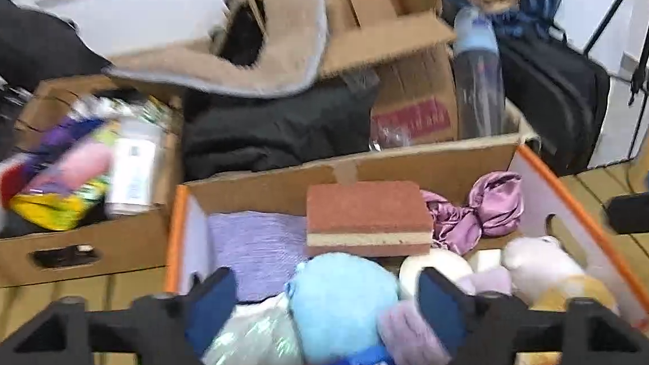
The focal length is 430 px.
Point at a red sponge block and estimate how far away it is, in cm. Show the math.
Position in the image: (368, 218)
Edges: (306, 221), (431, 218)
Span in pixels = sqrt((431 - 306)^2 + (221 - 218)^2) = 125 px
True span ≈ 9.7 cm
Depth = focal length * true span / span in pixels = 430 * 9.7 / 125 = 33.4 cm
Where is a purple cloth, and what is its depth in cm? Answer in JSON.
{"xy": [256, 247], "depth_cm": 33.9}
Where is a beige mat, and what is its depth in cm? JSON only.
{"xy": [268, 48], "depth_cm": 51.7}
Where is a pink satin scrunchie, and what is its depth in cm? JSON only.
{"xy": [478, 213], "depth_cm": 35.9}
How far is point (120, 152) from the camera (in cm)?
32.4
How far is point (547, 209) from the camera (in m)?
0.346
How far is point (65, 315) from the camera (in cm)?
8.0
